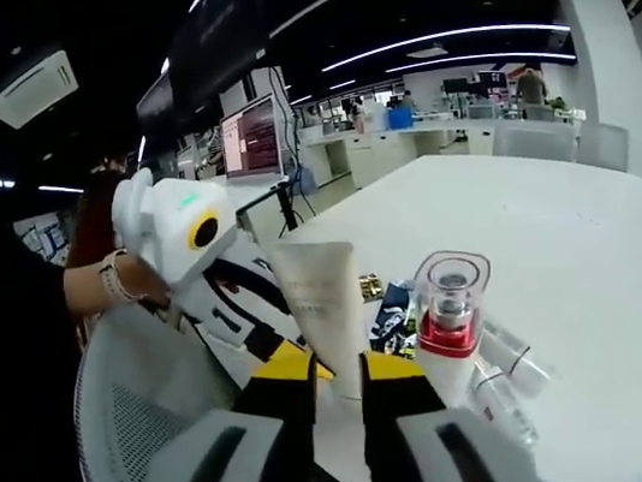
Q1. I'd like to know the distance between point x=194, y=227 and point x=147, y=178.
A. 10.2 centimeters
B. 5.8 centimeters
A1. B

Q2. Check whether the distance from the camera to point x=517, y=414 is below 30 centimeters.
A. No
B. Yes
A2. B

Q3. Which is farther from the spot the photo was taken from, point x=445, y=313 or point x=349, y=73?
A. point x=349, y=73
B. point x=445, y=313
A3. A

Q4. Give me the depth of point x=405, y=174.
A. 87.4 centimeters
B. 169.8 centimeters
A4. A

Q5. How much distance separates the camera from point x=501, y=91?
A. 104.3 centimeters
B. 292.6 centimeters
C. 207.5 centimeters
D. 147.1 centimeters
A5. B

